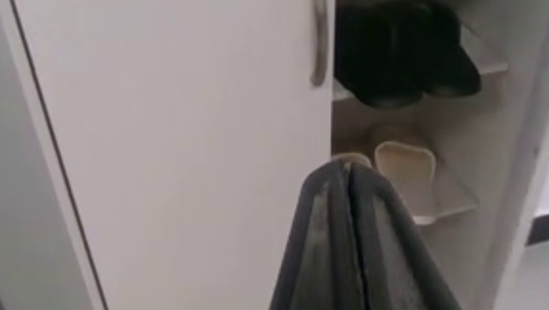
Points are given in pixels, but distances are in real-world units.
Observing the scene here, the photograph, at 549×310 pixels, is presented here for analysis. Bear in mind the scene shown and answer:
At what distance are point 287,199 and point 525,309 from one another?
2.047 ft

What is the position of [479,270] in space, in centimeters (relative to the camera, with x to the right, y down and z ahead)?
(25.8, 14.6, 76.0)

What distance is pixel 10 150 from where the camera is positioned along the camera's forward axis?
0.765 meters

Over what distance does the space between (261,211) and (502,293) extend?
345 mm

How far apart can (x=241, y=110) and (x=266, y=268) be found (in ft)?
0.614

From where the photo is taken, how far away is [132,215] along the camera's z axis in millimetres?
549

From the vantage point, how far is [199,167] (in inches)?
21.27

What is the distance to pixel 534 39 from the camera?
600 mm

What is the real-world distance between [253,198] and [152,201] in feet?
0.302

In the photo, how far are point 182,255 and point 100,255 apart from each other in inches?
2.96

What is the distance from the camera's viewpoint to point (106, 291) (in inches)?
23.26

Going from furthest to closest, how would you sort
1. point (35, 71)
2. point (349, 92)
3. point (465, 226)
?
point (465, 226)
point (349, 92)
point (35, 71)

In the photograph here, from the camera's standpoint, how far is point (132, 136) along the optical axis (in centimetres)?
50.7

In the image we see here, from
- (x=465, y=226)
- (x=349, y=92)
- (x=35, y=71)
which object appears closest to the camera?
(x=35, y=71)

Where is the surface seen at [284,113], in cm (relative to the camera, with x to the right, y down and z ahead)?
(0.9, -3.4, 53.6)

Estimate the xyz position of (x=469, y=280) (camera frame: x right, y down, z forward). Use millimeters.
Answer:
(253, 163, 783)

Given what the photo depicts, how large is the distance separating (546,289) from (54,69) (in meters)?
0.899

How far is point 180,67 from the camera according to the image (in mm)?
488

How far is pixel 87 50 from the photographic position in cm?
46.1

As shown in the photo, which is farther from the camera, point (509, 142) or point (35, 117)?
point (509, 142)

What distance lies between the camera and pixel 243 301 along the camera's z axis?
2.122ft

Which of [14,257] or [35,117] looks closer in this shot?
[35,117]
